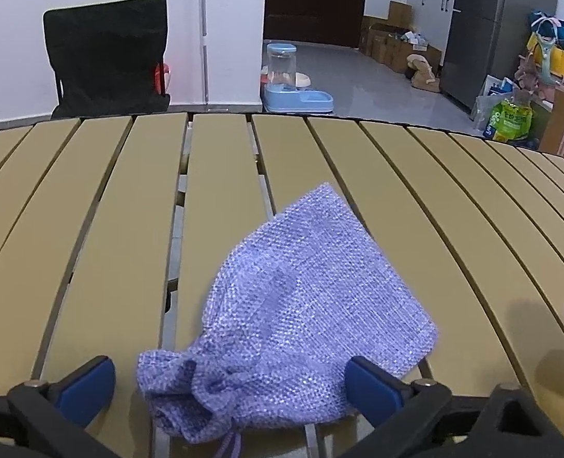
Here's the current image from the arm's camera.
the purple woven drawstring pouch @ (301, 316) depth (from camera):
16.0cm.
depth at the mop handle @ (202, 16):
130.3cm.
Distance (the black chair @ (109, 62), the purple woven drawstring pouch @ (301, 316)):
103.1cm.
closest between pixel (162, 377) and the black chair @ (109, 62):
Pixel (162, 377).
